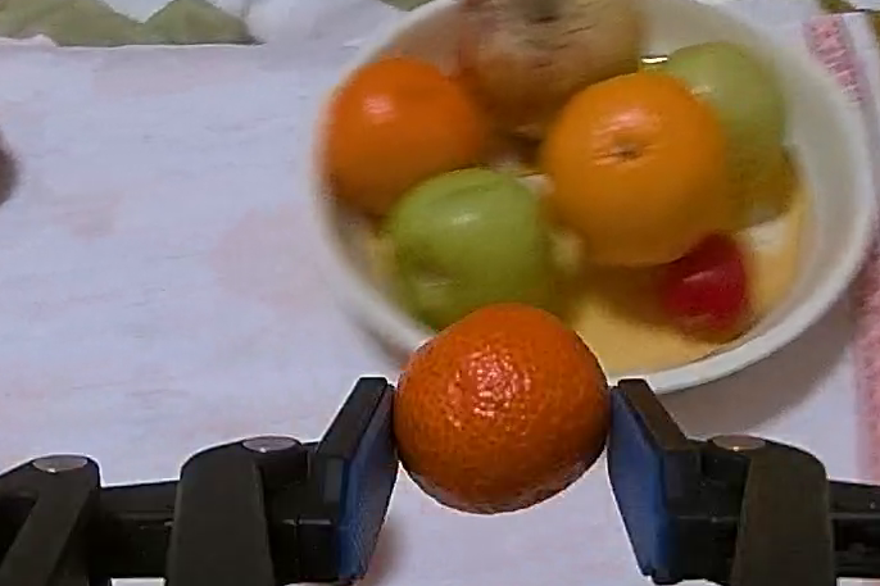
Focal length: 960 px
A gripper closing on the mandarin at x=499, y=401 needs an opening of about 3.1 centimetres.
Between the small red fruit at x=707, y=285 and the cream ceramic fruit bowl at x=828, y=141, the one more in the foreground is the small red fruit.
